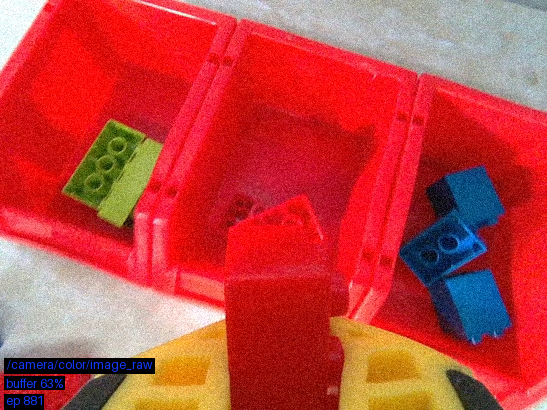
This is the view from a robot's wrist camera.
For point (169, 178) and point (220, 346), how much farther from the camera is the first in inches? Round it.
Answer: Roughly 4 inches
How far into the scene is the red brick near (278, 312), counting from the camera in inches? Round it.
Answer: Roughly 2 inches
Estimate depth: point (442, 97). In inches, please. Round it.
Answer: Roughly 8 inches
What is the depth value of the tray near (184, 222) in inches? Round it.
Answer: Roughly 8 inches
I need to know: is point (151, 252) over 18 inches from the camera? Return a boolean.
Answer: False
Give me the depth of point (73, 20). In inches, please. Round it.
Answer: Roughly 9 inches
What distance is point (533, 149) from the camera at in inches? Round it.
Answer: Roughly 9 inches
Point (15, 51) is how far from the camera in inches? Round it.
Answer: Roughly 8 inches
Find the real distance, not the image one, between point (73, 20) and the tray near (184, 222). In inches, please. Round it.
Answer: Roughly 6 inches
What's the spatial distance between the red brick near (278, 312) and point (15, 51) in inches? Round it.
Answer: Roughly 10 inches
